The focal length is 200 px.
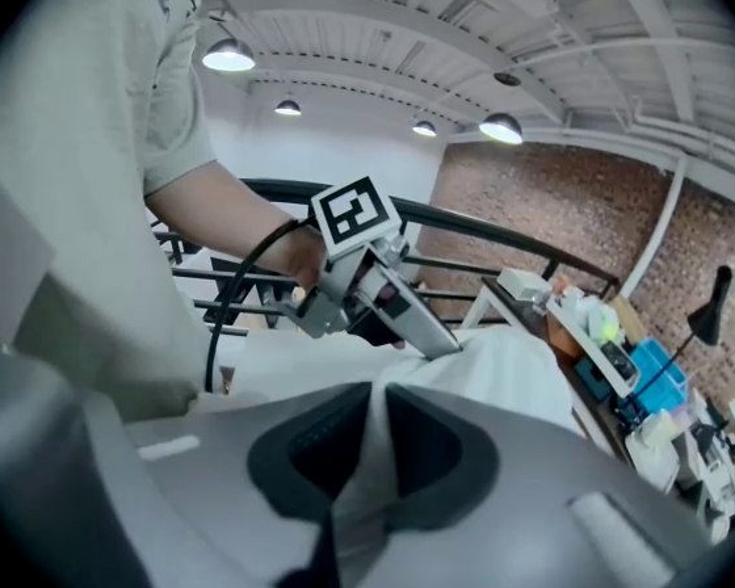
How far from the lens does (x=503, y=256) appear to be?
10.030 ft

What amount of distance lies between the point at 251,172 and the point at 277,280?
557.1cm

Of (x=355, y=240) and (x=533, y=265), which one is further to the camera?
(x=533, y=265)

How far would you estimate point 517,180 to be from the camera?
263.5cm

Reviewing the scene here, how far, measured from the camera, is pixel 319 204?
0.17 metres

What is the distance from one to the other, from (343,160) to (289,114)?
186.8cm

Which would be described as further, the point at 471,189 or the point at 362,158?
the point at 362,158

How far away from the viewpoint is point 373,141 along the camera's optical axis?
448.1 cm

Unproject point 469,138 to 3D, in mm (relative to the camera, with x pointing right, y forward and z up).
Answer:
(2488, 3742, 3854)

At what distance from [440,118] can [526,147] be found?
10.323 feet

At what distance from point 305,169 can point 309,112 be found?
152.0 cm

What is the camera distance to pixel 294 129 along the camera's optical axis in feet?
13.06

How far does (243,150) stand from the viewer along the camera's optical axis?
4016 millimetres

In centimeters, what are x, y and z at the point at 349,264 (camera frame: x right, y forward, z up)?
(-1.5, 16.1, 2.4)

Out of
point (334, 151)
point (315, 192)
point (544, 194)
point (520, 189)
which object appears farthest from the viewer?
point (334, 151)

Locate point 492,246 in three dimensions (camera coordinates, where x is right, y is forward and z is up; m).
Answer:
(2.396, 3.316, 0.911)

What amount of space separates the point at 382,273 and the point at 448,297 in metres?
0.93

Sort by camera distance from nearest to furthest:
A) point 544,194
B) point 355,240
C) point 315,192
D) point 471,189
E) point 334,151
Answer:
point 355,240
point 315,192
point 544,194
point 471,189
point 334,151

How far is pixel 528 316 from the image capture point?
0.62 meters

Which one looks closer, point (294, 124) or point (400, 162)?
point (294, 124)

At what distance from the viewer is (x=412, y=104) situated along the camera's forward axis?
382.7 cm

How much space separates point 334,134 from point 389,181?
2.02m

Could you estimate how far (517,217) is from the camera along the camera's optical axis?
2717 millimetres
